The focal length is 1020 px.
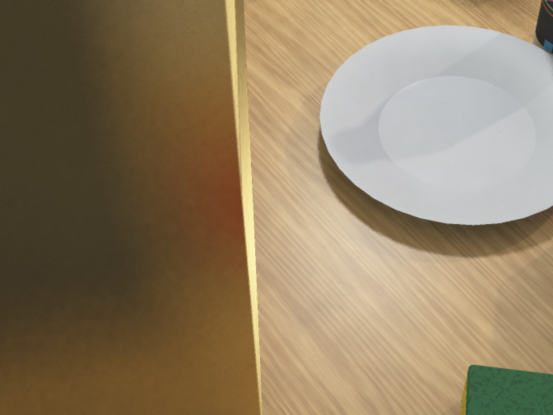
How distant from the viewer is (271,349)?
640 mm

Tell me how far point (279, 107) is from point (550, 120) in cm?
20.2

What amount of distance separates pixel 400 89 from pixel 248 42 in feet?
0.44

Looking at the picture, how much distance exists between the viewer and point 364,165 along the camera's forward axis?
71.9 centimetres

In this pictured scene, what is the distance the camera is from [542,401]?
1.869 ft

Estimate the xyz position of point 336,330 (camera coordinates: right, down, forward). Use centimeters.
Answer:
(3.8, 7.8, 64.8)

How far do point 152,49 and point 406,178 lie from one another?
431 mm

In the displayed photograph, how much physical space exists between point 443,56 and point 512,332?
0.25 m

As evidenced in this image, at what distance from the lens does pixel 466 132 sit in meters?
0.75

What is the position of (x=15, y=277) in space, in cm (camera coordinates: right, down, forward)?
(-10.1, 2.7, 39.4)

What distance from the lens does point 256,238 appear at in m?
0.70

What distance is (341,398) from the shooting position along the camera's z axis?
61.7 cm

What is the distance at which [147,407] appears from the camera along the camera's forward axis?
18.79 inches

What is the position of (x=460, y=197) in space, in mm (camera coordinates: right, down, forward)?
(127, -7, 704)

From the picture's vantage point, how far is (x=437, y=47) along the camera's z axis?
0.80 m

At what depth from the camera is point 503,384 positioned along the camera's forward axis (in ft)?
1.89
